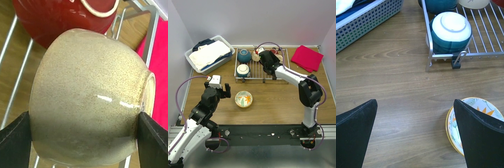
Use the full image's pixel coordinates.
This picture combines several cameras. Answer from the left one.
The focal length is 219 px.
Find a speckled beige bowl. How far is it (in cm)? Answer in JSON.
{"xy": [88, 98], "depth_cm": 12.7}
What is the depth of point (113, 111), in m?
0.128
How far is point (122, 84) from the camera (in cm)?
13.2
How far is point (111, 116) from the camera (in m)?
0.128
